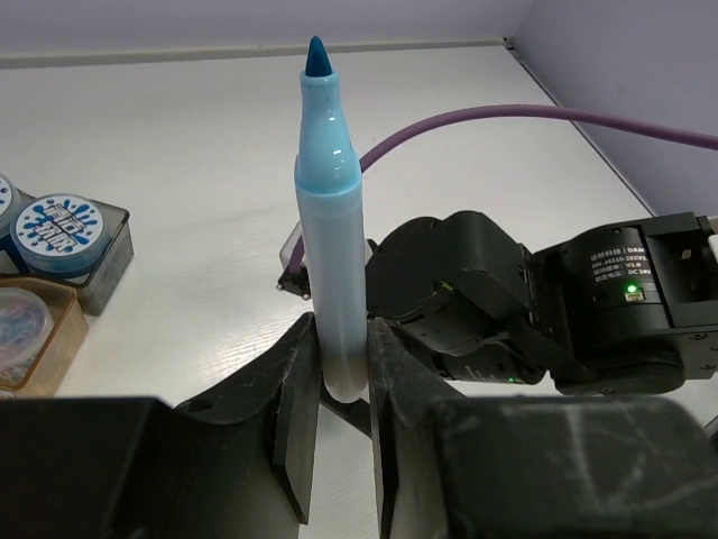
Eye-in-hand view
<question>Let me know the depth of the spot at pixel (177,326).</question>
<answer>399 mm</answer>
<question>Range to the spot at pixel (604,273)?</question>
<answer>214 mm</answer>
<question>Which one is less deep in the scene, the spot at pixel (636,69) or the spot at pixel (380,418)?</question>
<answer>the spot at pixel (380,418)</answer>
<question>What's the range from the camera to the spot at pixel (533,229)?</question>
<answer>604 mm</answer>
